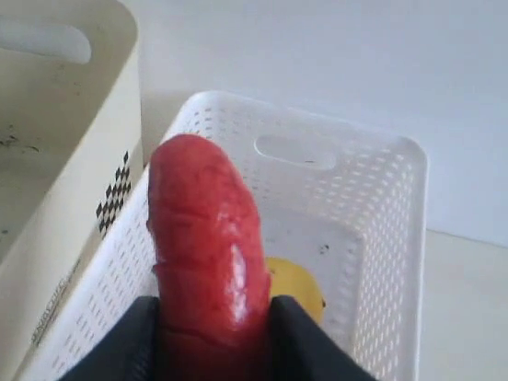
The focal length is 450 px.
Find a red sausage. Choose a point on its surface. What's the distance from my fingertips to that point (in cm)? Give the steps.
Where the fingertips would meet: at (217, 330), depth ≈ 12.0 cm
Red sausage: at (204, 221), depth ≈ 9.4 cm
Ahead = object depth - fingertip depth = 9.4 - 12.0 = -2.6 cm
Right of the fingertips ≈ -0.3 cm
Down from the fingertips ≈ -3.0 cm
Total distance = √(ahead² + right² + down²) = √((-2.6)² + (-0.3)² + (-3.0)²) = 4.0 cm
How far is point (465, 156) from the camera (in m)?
0.28
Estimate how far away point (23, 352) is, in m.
0.18
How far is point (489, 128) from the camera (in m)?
0.26
